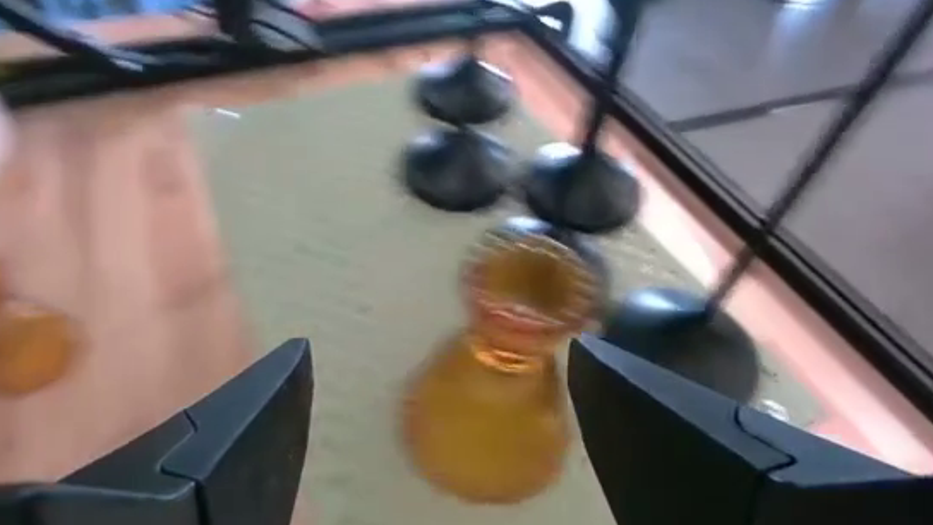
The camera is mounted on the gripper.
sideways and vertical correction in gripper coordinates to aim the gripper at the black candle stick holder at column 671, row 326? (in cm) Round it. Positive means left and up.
(-10, -5)
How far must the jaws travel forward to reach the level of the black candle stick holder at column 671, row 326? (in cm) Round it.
12
